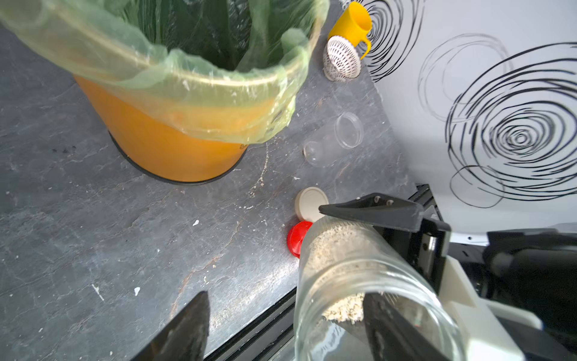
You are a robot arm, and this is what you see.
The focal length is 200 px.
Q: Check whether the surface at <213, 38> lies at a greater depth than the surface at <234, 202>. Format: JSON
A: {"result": false}
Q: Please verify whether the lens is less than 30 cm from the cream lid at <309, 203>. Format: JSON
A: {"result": false}
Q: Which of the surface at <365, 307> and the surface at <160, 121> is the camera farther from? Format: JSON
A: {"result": "surface at <160, 121>"}
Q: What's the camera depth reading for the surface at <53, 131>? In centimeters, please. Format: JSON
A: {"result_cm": 28.8}
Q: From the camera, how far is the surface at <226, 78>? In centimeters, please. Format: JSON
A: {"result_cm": 12.6}
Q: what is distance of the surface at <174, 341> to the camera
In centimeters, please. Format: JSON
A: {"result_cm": 6.5}
